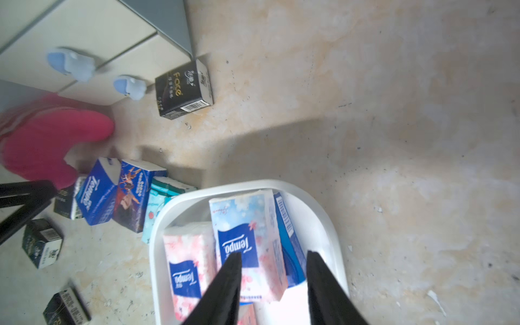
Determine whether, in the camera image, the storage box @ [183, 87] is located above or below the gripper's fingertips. above
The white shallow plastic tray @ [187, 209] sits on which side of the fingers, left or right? left
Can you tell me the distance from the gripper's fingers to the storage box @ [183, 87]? around 7.6 in
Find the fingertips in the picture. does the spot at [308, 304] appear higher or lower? lower
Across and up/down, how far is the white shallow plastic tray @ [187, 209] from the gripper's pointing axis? left by 2.9 in and down by 0.9 in
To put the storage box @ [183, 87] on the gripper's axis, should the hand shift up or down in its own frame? up
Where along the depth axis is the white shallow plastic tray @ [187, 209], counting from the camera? around 6.5 in
